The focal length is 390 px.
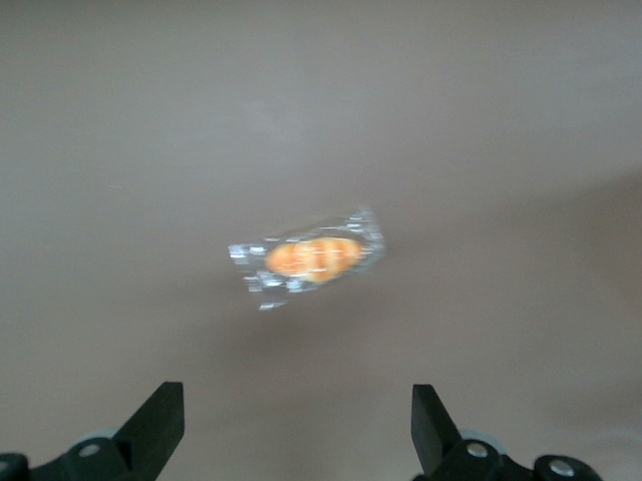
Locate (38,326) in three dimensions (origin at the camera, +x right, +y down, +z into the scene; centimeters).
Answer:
(-40.6, 11.5, 55.1)

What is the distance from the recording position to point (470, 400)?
25.25 inches

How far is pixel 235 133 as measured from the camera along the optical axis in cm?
53.4

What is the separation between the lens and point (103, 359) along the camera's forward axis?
569 mm

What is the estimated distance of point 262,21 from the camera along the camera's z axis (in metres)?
0.51

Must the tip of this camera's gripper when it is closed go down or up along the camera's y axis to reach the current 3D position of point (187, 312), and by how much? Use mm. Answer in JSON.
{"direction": "down", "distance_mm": 45}

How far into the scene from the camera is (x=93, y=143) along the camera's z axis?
1.694 feet

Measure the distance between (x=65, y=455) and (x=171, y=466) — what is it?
1.988 ft

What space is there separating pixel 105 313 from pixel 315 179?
1.174 ft

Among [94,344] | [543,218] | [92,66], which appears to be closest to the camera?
[92,66]

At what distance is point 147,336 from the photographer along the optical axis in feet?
1.87

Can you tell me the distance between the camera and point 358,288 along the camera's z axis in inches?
23.24

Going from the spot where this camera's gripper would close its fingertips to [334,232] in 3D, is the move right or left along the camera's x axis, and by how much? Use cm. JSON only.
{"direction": "right", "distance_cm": 2.8}

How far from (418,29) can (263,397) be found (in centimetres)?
58.4

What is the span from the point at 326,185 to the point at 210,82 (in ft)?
0.69

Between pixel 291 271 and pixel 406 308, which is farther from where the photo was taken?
pixel 406 308

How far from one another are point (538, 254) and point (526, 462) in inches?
14.65

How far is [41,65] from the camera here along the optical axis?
49.4cm

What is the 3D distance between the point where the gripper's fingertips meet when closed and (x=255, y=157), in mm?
426

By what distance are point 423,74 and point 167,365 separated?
56.5 cm

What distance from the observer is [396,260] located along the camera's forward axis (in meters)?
0.59

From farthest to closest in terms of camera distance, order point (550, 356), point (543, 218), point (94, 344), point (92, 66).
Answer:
point (550, 356) > point (543, 218) > point (94, 344) > point (92, 66)

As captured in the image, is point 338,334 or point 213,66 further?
point 338,334

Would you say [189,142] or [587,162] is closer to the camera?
[189,142]

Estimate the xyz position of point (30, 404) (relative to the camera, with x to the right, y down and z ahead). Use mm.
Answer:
(-431, 233, 569)

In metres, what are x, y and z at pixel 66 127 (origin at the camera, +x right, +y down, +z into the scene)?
(-0.339, -0.156, 0.509)

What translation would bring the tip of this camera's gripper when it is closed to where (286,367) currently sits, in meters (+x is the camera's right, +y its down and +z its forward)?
(-0.045, 0.134, 0.433)
